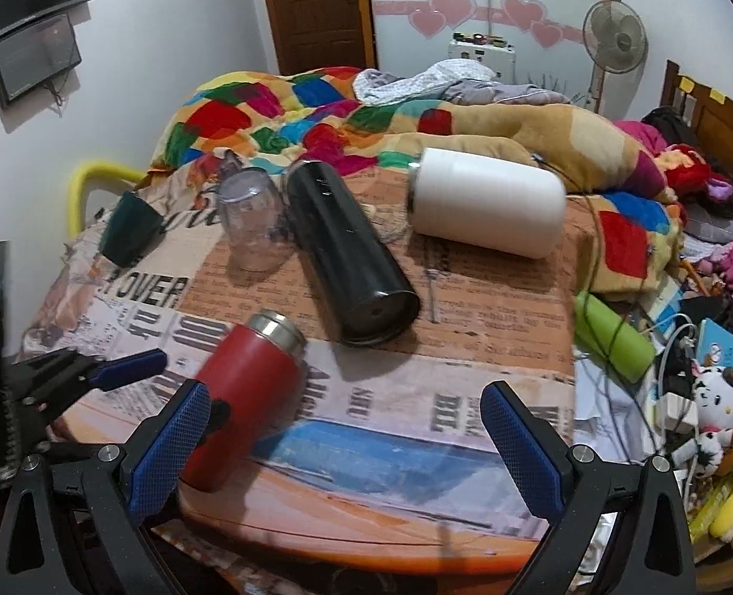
Report the depth value at the surface at [588, 382].
[1] 0.542 m
[2] 1.190 m
[3] 0.366 m
[4] 0.803 m
[3]
Which of these is closer to the viewer: the surface at [372, 420] or the surface at [501, 432]?
[1] the surface at [501, 432]
[2] the surface at [372, 420]
[1]
How far off is the surface at [143, 376] from whoever took this picture?
[1] 0.279 m
[2] 0.456 m
[3] 0.170 m
[3]
Of the surface at [164, 84] and the surface at [451, 185], which is a longer way from the camera?
[1] the surface at [164, 84]
[2] the surface at [451, 185]
[1]
Calculate the distance from the surface at [164, 84] to the surface at [584, 101].
[1] 1.257 m
[2] 2.468 m
[3] 4.842 m
[2]
What is the true 3D distance from the surface at [372, 420] to the surface at [451, 185]?
[1] 0.192 m
[2] 0.092 m
[1]
Estimate the distance between the camera and the surface at [584, 101].
[1] 1.383 m
[2] 0.677 m
[3] 0.331 m
[4] 2.825 m
[1]
What is the direct line distance between the surface at [588, 382] and the surface at [501, 432]?
[1] 0.727 m
[2] 0.385 m
[2]
